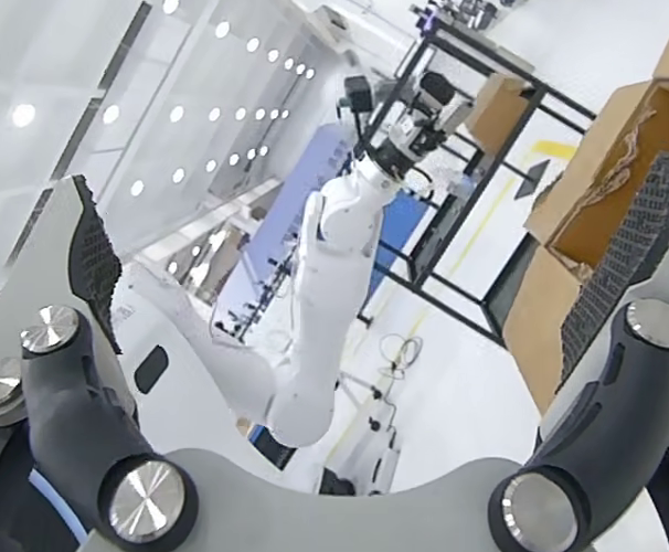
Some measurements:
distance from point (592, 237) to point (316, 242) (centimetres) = 38.1
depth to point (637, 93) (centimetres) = 59.0
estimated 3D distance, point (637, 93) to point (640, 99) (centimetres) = 2.7
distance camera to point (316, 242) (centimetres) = 79.5
